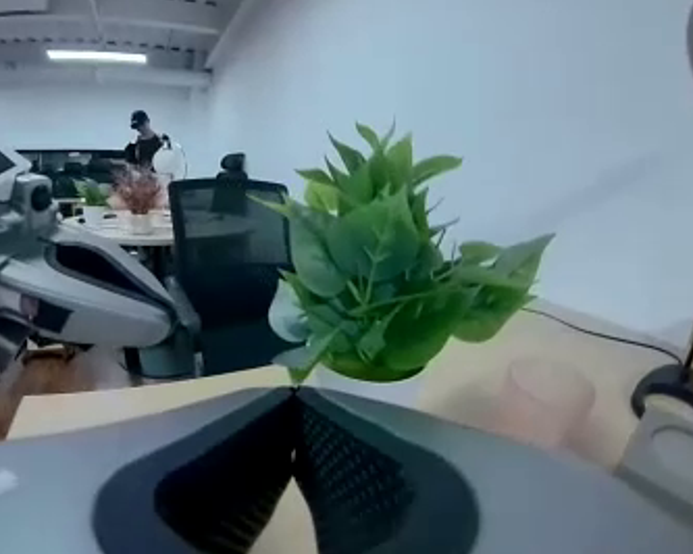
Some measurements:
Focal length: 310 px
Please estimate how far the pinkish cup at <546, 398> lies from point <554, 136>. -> 68.7 centimetres
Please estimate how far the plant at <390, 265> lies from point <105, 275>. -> 19.9 centimetres
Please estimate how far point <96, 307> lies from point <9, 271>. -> 5.5 centimetres
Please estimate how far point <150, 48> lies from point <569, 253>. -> 510.7 centimetres
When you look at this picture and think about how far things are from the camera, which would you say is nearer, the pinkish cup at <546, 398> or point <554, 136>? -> the pinkish cup at <546, 398>
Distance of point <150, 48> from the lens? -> 317.4 centimetres
